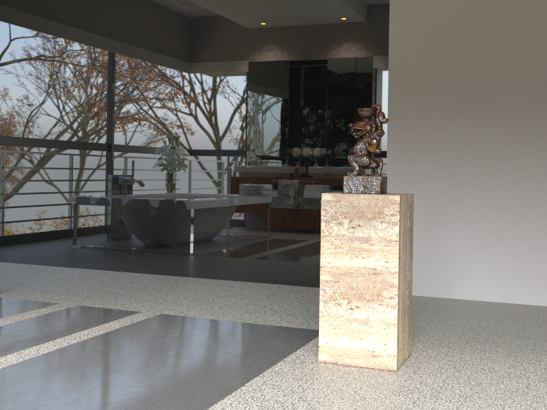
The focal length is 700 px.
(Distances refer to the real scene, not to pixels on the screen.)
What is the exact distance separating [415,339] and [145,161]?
2716 mm

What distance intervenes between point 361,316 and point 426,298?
171cm

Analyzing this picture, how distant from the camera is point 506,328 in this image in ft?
11.8

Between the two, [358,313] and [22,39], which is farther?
[22,39]

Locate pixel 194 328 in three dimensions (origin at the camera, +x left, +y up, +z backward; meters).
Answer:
(0.39, -0.61, -3.50)

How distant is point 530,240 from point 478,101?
910 mm

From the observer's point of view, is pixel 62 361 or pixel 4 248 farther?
pixel 4 248

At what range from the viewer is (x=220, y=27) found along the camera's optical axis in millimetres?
5001

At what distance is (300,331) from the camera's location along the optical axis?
348cm

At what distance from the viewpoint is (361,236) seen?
2.83 m

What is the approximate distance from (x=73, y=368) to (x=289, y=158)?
243 cm

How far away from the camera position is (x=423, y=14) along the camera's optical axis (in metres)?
4.44

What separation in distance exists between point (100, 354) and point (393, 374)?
4.01 ft

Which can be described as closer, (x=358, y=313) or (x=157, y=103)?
(x=358, y=313)

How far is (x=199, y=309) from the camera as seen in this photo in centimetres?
398

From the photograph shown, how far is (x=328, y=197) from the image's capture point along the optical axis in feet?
9.42

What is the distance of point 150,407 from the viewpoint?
92.6 inches

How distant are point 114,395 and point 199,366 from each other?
45cm

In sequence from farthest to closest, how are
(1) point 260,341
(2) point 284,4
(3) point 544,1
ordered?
(2) point 284,4
(3) point 544,1
(1) point 260,341

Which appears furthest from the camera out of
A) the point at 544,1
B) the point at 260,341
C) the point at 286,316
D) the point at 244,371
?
the point at 544,1

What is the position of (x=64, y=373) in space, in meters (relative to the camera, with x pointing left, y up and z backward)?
(0.79, -0.64, -2.73)

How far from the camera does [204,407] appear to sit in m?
2.36

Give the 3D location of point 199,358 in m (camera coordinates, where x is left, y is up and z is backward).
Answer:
(0.31, -0.64, -2.95)
